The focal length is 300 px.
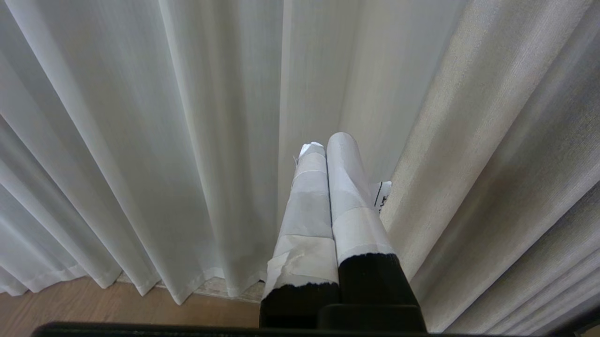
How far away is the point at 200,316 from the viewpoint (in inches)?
39.19

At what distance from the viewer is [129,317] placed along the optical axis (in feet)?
3.26

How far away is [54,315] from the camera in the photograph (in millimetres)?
996

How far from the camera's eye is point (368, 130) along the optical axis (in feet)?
1.45

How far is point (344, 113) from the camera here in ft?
1.48

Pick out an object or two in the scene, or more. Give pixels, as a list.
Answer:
- small white label (382, 193)
- thin white panel (141, 141)
- wooden floor (94, 309)
- heavier woven panel (492, 141)

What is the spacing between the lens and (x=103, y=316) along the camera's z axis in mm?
996
